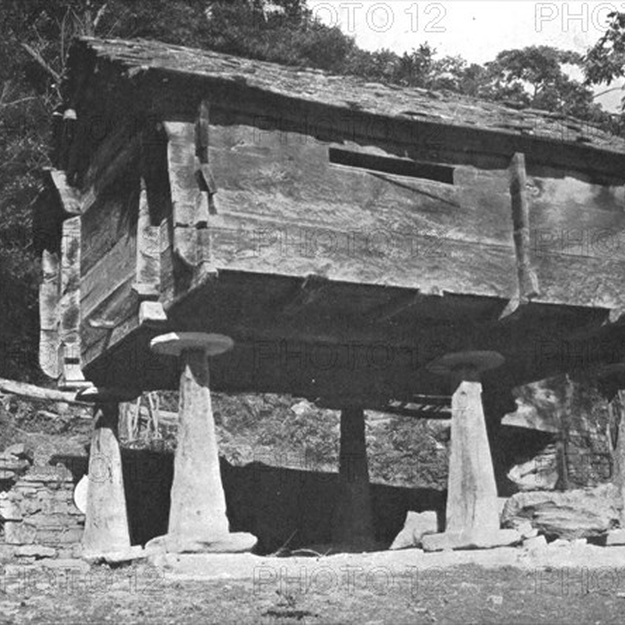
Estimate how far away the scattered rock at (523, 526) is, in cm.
1282.0
